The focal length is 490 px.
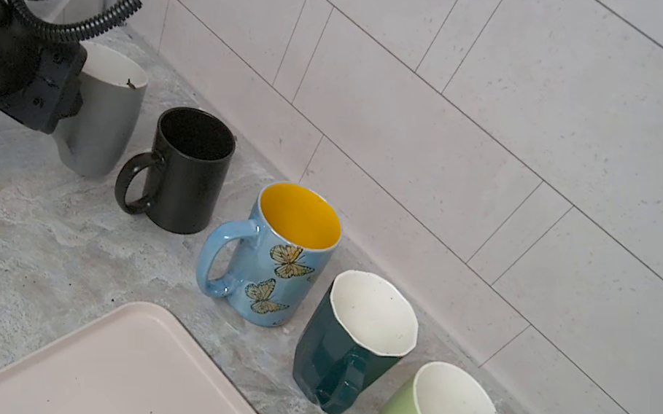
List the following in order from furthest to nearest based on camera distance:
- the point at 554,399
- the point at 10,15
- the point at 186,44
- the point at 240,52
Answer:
1. the point at 186,44
2. the point at 240,52
3. the point at 554,399
4. the point at 10,15

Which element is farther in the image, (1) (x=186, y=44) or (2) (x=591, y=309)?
(1) (x=186, y=44)

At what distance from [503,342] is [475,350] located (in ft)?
0.122

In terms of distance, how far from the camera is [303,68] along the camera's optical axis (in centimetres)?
67.0

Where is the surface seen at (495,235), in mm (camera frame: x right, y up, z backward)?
(182, -36, -591)

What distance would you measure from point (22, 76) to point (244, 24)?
0.401m

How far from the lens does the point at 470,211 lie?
0.599 m

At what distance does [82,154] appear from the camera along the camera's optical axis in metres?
0.475

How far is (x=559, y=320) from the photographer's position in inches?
22.67

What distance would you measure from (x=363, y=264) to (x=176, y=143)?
0.272 meters

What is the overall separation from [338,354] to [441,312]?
285 mm

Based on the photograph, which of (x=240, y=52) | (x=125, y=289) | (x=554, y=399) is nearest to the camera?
(x=125, y=289)

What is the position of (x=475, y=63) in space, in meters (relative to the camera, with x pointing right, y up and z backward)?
(0.141, 0.129, -0.561)

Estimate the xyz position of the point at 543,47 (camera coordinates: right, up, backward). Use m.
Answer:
(0.193, 0.132, -0.526)

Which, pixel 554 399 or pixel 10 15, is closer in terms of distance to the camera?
pixel 10 15

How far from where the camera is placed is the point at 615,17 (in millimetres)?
493

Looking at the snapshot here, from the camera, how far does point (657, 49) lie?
1.584 feet

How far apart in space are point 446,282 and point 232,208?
282 millimetres

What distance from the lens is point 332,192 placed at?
0.694m

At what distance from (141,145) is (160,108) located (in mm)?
89

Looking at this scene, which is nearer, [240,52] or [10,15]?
[10,15]

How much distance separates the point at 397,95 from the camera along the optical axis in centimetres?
61.4

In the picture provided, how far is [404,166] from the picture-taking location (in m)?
0.629
